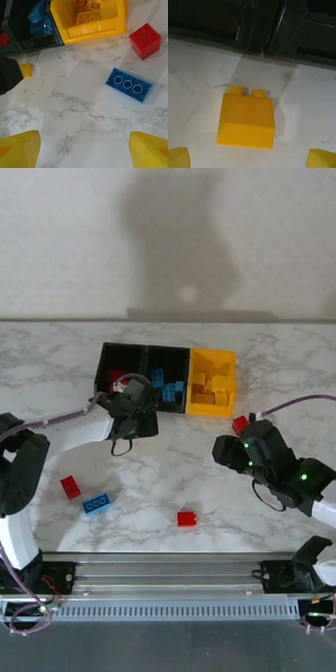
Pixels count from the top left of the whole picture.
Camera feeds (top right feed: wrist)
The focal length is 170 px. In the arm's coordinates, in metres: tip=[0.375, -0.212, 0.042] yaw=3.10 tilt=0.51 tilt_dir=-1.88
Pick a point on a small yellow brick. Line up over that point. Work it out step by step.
Small yellow brick: at (246, 120)
Spot straight below the gripper: (242, 143)
Error right in the picture ≈ -0.002 m
Error up in the picture ≈ 0.021 m
Picture right, in the arm's axes = (cos(yaw), sin(yaw)) = (cos(3.10), sin(3.10)) = (-0.999, 0.042)
Picture up, in the arm's axes = (-sin(yaw), cos(yaw)) = (-0.042, -0.999)
Move = error right · picture right + error up · picture up = -0.002 · (-0.999, 0.042) + 0.021 · (-0.042, -0.999) = (0.001, -0.021) m
New position = tip + move = (0.375, -0.212) + (0.001, -0.021) = (0.376, -0.233) m
Distance to move = √(0.001² + (-0.021)²) = 0.021 m
Already lined up (within 0.02 m)? 0.021 ≥ 0.02, so no
